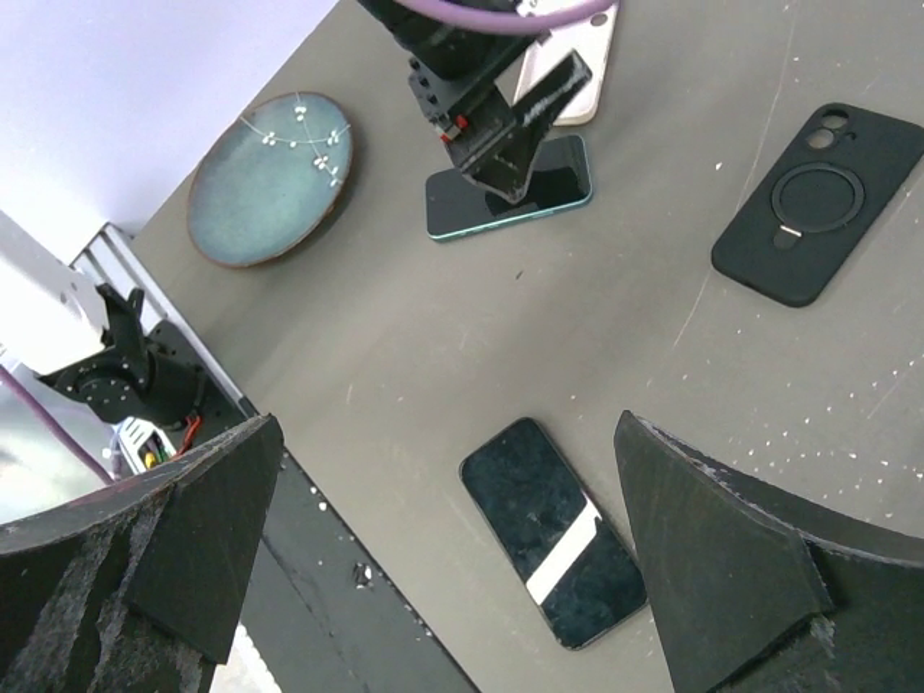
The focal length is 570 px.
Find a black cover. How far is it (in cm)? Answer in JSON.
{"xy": [787, 241], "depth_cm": 38.4}
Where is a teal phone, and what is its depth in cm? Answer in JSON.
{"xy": [459, 208], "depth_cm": 50.4}
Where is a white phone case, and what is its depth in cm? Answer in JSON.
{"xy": [592, 36], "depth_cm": 51.5}
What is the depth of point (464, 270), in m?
0.49
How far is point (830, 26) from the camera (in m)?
0.44
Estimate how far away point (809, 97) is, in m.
0.42
